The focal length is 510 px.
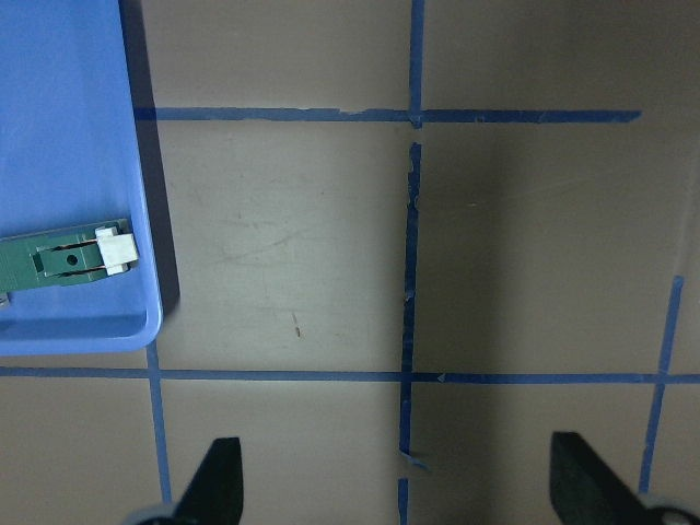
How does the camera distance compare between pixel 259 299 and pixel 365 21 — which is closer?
pixel 365 21

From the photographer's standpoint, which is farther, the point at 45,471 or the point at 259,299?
the point at 45,471

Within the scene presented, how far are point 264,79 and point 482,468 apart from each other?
16.57 inches

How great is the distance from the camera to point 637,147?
0.424 meters

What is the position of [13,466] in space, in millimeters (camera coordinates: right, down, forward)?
(-349, 210, 515)

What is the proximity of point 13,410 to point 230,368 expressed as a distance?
0.736ft

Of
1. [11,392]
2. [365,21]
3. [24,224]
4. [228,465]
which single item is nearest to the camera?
[228,465]

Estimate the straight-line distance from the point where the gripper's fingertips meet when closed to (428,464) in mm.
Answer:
380

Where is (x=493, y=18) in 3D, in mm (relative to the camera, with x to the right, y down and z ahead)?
(110, -193, 399)

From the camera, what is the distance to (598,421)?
491mm

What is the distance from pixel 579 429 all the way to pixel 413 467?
0.166 metres

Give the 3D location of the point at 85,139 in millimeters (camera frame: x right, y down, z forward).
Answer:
(-228, -104, 427)

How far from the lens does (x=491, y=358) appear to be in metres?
0.475

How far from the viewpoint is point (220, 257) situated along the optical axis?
454mm

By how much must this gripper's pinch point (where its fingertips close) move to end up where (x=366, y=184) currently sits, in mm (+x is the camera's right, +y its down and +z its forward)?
(-1, -125, 275)

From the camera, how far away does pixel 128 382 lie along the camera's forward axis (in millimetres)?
488

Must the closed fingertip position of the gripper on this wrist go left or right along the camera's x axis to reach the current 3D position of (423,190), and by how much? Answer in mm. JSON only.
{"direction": "right", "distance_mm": 48}

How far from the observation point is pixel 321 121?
1.384ft

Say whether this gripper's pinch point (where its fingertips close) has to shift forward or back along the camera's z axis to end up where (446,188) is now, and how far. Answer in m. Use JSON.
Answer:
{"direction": "forward", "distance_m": 0.274}

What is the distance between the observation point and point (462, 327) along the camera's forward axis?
468mm

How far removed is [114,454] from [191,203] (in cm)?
27.3

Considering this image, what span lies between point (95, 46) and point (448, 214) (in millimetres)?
323

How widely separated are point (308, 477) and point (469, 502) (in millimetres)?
166

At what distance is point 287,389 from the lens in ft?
1.599

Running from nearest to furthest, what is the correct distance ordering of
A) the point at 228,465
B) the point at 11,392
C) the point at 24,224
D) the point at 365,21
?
the point at 228,465
the point at 365,21
the point at 24,224
the point at 11,392

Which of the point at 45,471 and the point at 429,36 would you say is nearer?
the point at 429,36

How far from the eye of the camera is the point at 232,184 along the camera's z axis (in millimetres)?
437
